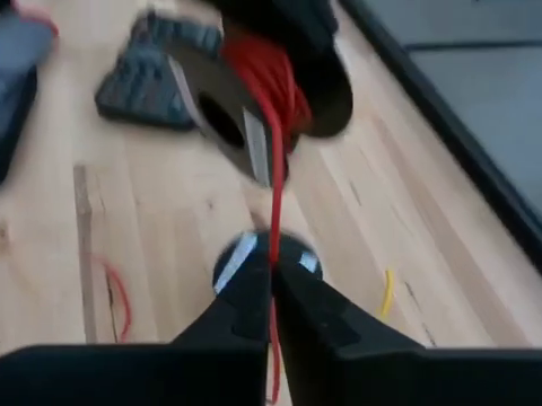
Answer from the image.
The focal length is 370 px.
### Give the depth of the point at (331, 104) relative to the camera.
0.128 m

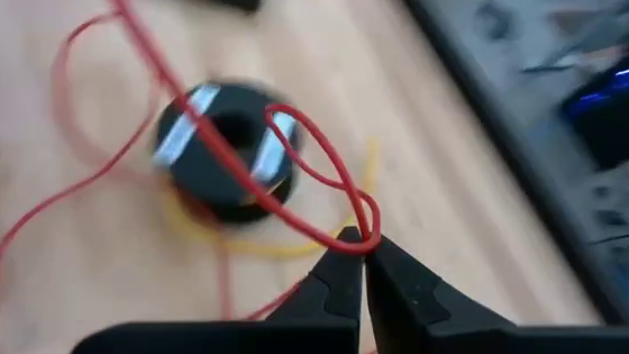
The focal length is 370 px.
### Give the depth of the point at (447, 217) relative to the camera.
0.262 m

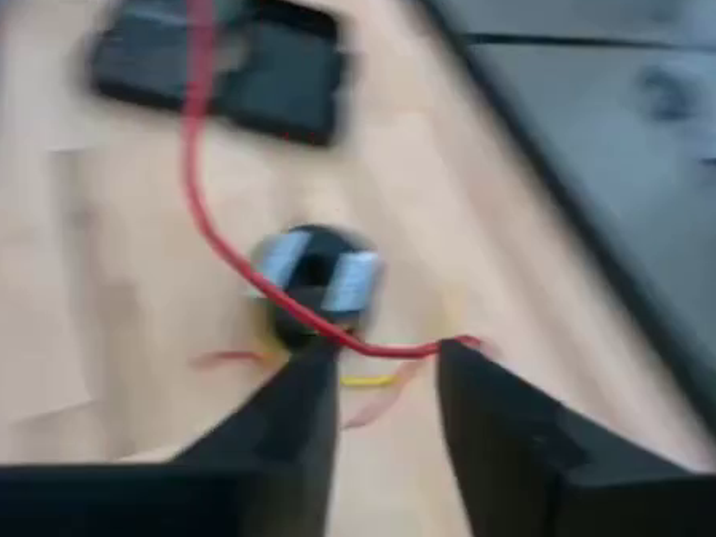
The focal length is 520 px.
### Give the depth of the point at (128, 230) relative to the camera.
0.303 m

